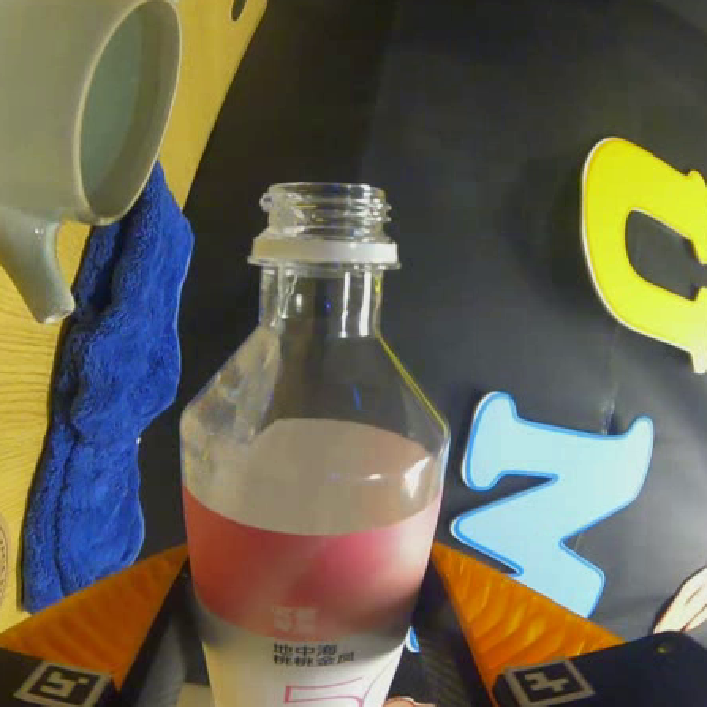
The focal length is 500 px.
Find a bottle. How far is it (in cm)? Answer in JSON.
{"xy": [309, 426], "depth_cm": 8.9}
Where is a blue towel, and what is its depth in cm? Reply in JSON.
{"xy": [119, 334], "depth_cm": 27.6}
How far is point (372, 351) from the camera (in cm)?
9.8
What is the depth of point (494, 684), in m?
0.062
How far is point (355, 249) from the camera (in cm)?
9.2
